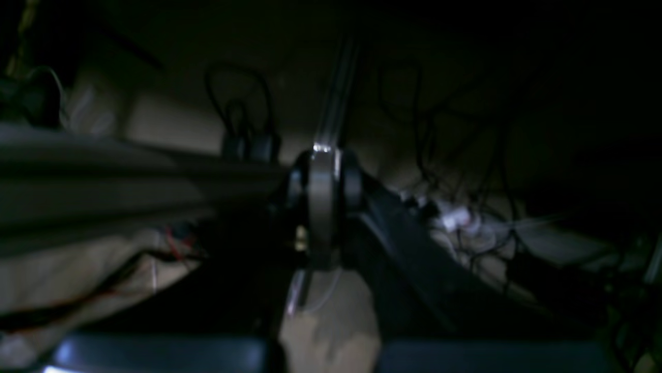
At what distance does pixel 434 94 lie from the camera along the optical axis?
379 millimetres

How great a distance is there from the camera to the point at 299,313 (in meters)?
0.411
